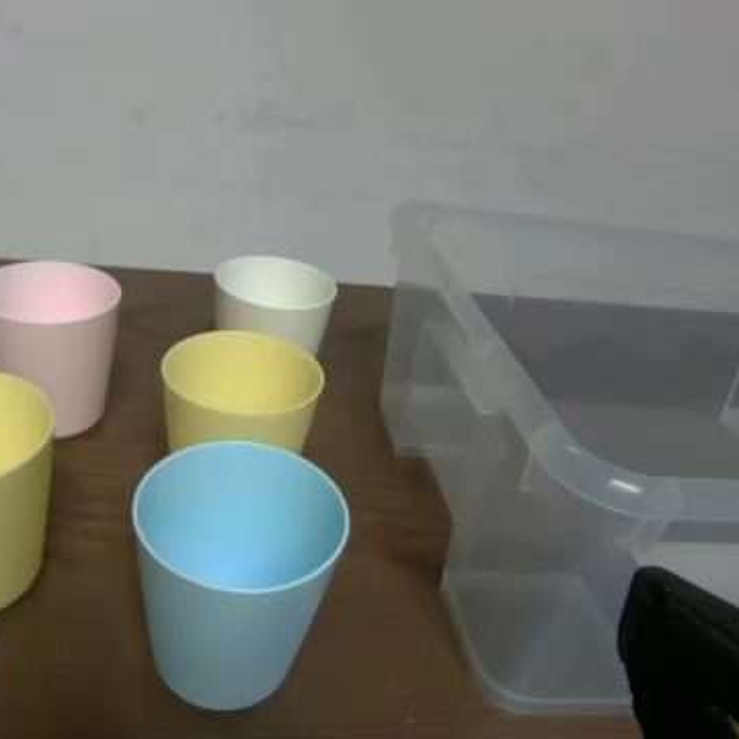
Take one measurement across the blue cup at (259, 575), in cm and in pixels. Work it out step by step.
True span ≈ 6.2 cm
Opposite edges: (142, 575), (329, 575)
Span in the image = 329 − 142 = 187 px
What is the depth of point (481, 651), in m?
0.28
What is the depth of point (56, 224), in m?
0.57
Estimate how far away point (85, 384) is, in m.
0.37
